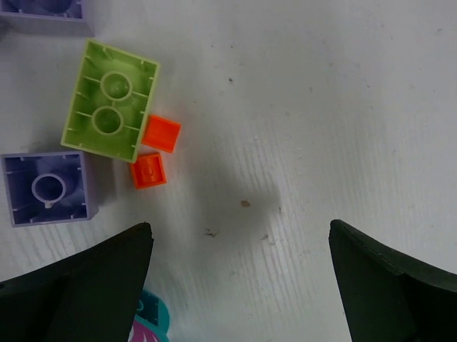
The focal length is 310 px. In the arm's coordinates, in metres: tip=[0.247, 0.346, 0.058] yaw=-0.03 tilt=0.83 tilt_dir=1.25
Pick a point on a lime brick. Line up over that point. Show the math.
Lime brick: at (111, 99)
Going straight down, the gripper lands at: (226, 217)
Offset right in the picture ≈ -0.056 m
Offset up in the picture ≈ 0.061 m
Picture right, in the arm's axes = (cos(yaw), sin(yaw)) = (cos(-0.03), sin(-0.03)) = (1.000, -0.030)
Picture up, in the arm's axes = (-sin(yaw), cos(yaw)) = (0.030, 1.000)
Move = offset right · picture right + offset up · picture up = -0.056 · (1.000, -0.030) + 0.061 · (0.030, 1.000) = (-0.054, 0.063) m
Target = tip + move = (0.247, 0.346) + (-0.054, 0.063) = (0.193, 0.409) m
Distance to move = √((-0.054)² + 0.063²) = 0.083 m
Lined up to begin with (within 0.02 m)? 0.083 ≥ 0.02, so no
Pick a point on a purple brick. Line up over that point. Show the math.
Purple brick: at (49, 197)
Going straight down, the gripper lands at: (226, 217)
Offset right in the picture ≈ -0.085 m
Offset up in the picture ≈ 0.018 m
Picture right, in the arm's axes = (cos(yaw), sin(yaw)) = (cos(-0.03), sin(-0.03)) = (1.000, -0.030)
Picture up, in the arm's axes = (-sin(yaw), cos(yaw)) = (0.030, 1.000)
Move = offset right · picture right + offset up · picture up = -0.085 · (1.000, -0.030) + 0.018 · (0.030, 1.000) = (-0.084, 0.021) m
Target = tip + move = (0.247, 0.346) + (-0.084, 0.021) = (0.163, 0.367) m
Distance to move = √((-0.084)² + 0.021²) = 0.087 m
Lined up to begin with (within 0.02 m)? 0.087 ≥ 0.02, so no
